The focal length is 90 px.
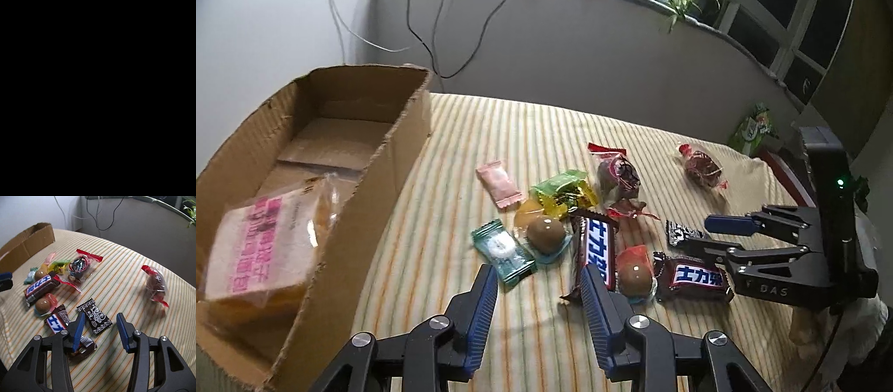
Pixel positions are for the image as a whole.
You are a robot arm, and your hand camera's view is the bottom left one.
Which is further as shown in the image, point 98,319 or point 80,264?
point 80,264

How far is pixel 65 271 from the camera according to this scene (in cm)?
16.8

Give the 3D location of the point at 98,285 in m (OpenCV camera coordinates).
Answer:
(0.000, -0.014, 0.160)

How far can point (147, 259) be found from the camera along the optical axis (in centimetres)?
20.1

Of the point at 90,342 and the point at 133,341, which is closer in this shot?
the point at 133,341

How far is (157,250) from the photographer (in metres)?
0.43

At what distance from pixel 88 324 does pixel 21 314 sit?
0.424 feet

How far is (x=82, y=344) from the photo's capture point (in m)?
0.10

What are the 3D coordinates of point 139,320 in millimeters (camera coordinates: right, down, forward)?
(64, 41, 129)

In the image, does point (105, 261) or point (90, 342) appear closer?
point (90, 342)

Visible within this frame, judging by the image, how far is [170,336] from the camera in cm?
11.0

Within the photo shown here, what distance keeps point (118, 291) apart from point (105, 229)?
1.843 ft

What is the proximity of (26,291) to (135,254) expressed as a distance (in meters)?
0.26

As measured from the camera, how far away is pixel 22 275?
17.6cm

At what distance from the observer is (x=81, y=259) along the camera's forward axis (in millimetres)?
149

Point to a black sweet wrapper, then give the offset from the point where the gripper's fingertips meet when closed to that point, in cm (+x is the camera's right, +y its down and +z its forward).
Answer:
(94, 318), offset (-0.8, 0.1, -0.5)

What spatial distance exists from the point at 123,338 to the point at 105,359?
5.1 centimetres

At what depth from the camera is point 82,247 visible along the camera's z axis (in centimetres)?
21.8
